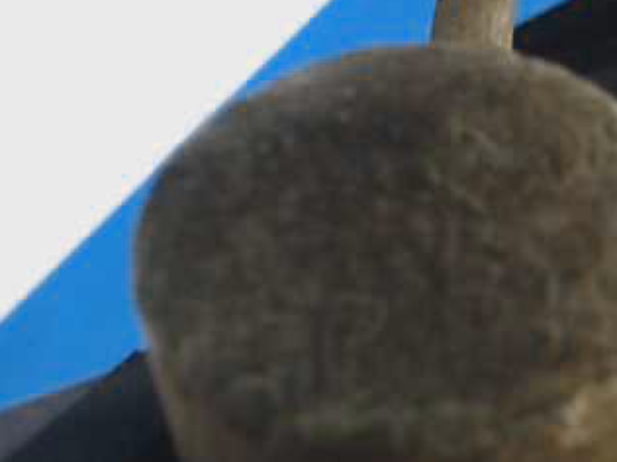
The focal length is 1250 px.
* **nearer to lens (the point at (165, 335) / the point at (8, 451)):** the point at (165, 335)
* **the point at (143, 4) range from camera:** 40 centimetres
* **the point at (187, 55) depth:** 41 centimetres
